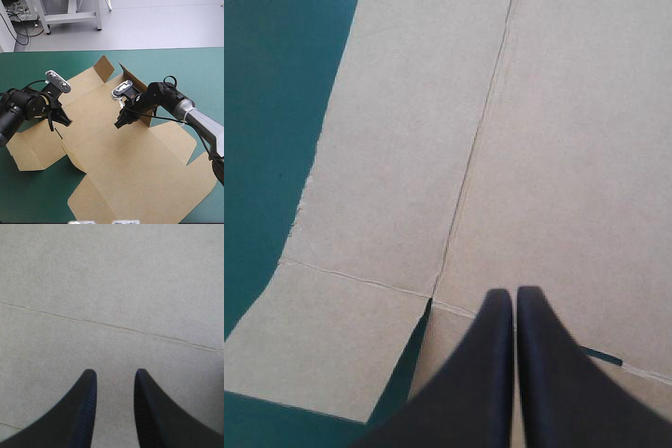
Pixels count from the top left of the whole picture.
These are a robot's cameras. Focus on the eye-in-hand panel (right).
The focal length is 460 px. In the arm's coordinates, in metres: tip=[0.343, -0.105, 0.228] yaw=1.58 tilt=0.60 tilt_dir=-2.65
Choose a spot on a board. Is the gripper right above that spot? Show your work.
Board: at (615, 167)
Where the gripper would land: (593, 296)
Error right in the picture ≈ 0.017 m
Error up in the picture ≈ 0.073 m
Picture right, in the arm's axes = (cos(yaw), sin(yaw)) = (cos(1.58), sin(1.58)) = (-0.009, 1.000)
Picture up, in the arm's axes = (-sin(yaw), cos(yaw)) = (-1.000, -0.009)
Move = error right × picture right + error up × picture up = 0.017 × (-0.009, 1.000) + 0.073 × (-1.000, -0.009) = (-0.073, 0.016) m
Goal = tip + move = (0.343, -0.105) + (-0.073, 0.016) = (0.270, -0.089) m
Distance to move = √((-0.073)² + 0.016²) = 0.075 m
Lined up (within 0.02 m)? 0.075 ≥ 0.02, so no
